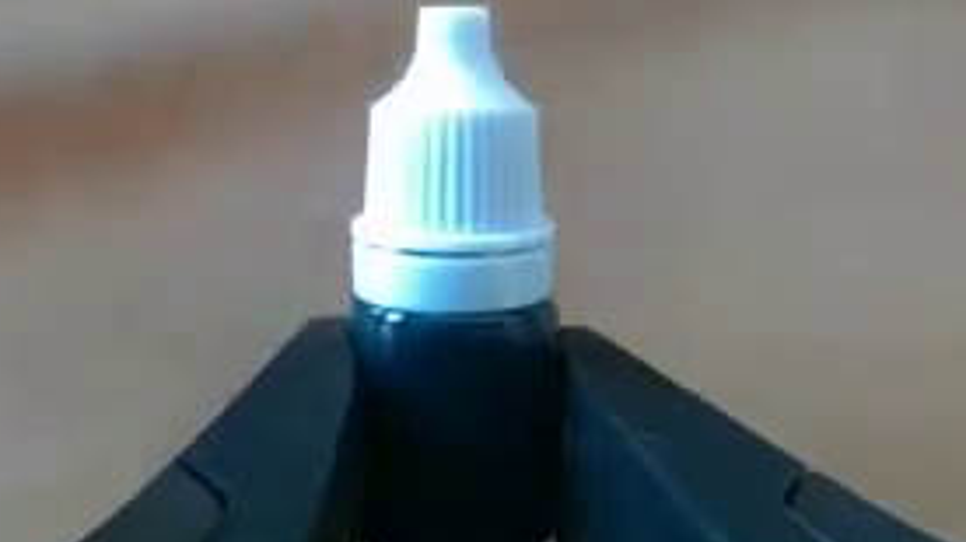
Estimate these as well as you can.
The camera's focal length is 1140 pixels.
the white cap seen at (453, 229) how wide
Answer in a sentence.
The width across the white cap seen at (453, 229) works out to 1.5 cm.

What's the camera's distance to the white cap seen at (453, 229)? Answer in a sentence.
The white cap seen at (453, 229) lies at roughly 9.5 cm from the camera.

